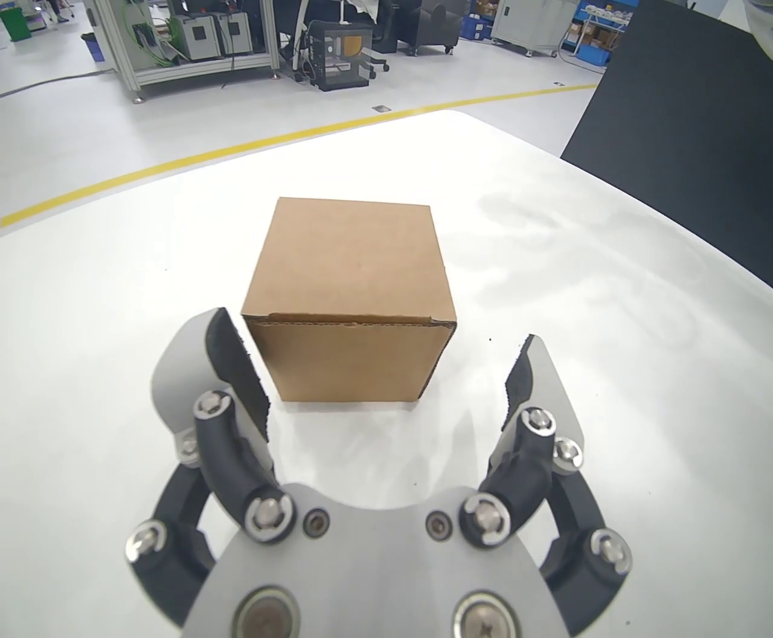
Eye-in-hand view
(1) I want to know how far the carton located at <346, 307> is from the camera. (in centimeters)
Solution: Around 11.3 centimeters.
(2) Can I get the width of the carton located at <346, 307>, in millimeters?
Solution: About 83 millimeters across.
